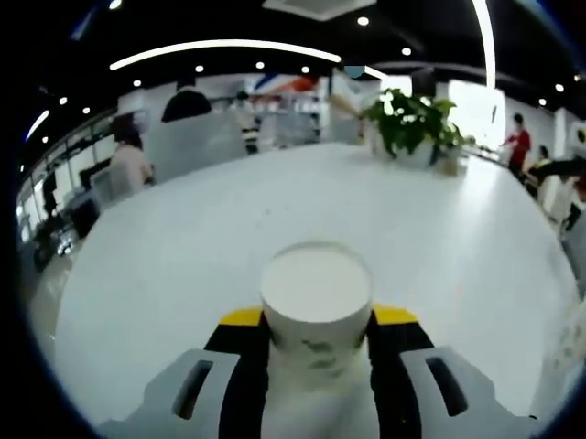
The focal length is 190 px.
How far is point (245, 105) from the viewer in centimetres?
313.5

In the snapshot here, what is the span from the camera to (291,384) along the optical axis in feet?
0.326

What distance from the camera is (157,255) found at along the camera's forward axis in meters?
0.223

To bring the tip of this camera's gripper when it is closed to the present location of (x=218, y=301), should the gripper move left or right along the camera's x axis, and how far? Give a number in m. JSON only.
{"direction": "left", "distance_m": 0.090}

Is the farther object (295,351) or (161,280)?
(161,280)

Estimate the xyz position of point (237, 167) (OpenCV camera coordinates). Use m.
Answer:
(-0.277, -0.213, 0.666)

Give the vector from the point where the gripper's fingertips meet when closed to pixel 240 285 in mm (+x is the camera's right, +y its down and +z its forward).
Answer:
(-72, 12, 62)

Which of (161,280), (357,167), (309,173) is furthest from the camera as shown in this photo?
(357,167)

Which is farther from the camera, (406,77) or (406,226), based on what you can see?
(406,77)

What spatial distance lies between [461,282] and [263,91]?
5512 mm

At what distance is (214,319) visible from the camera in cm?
14.7

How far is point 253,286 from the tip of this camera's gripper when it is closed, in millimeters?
85

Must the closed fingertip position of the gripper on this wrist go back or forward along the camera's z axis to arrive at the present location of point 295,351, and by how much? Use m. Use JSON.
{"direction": "back", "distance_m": 0.046}

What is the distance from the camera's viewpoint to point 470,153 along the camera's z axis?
2.118 metres

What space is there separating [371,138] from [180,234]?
73.3 cm

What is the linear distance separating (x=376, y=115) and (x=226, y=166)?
60.0 cm

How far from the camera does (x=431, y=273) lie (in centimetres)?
18.8

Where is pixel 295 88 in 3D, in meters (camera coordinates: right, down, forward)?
(-0.485, -3.874, 4.522)

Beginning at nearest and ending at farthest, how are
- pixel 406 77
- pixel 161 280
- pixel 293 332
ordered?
pixel 293 332, pixel 161 280, pixel 406 77

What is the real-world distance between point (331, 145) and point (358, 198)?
0.791 metres

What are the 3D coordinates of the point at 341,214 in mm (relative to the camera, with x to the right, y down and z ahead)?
(48, -17, 315)

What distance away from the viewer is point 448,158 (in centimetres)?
55.9

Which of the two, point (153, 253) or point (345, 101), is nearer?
point (153, 253)

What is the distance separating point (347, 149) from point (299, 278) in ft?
3.176

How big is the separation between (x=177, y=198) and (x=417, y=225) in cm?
55.3

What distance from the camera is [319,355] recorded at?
0.076 meters

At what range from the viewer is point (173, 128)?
0.608m
